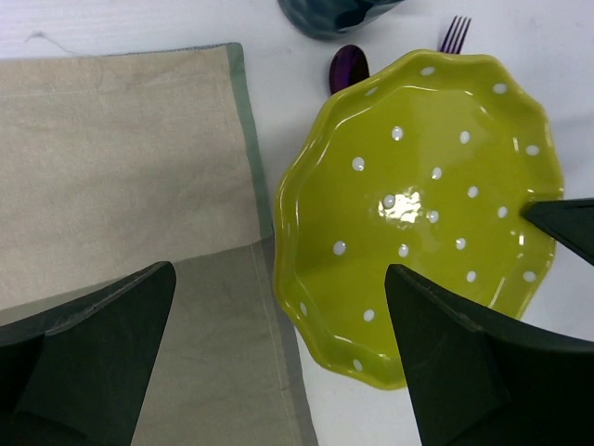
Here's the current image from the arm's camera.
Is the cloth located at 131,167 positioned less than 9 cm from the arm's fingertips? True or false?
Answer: false
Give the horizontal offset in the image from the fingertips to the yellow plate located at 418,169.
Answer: right 7.6 cm
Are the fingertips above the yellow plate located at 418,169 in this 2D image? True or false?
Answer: false
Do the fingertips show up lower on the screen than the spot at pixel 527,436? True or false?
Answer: false
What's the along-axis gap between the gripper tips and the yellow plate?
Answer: 7.6 cm
